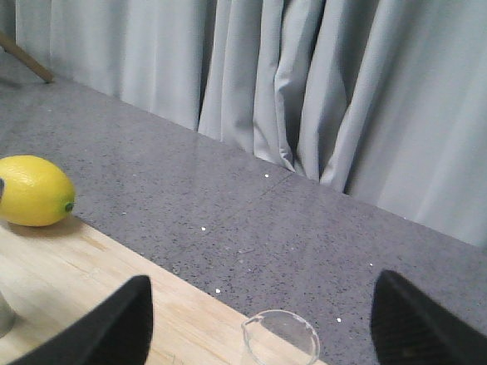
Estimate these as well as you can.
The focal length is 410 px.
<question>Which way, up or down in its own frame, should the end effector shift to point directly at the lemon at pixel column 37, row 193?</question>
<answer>Move the gripper down.</answer>
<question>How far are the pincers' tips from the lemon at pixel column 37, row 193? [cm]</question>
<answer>My estimate: 32.5 cm.</answer>
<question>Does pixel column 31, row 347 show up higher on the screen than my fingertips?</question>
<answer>No.</answer>
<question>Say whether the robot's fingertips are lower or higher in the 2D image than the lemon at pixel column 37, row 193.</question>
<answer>In the 2D image, the robot's fingertips appear lower than the lemon at pixel column 37, row 193.</answer>
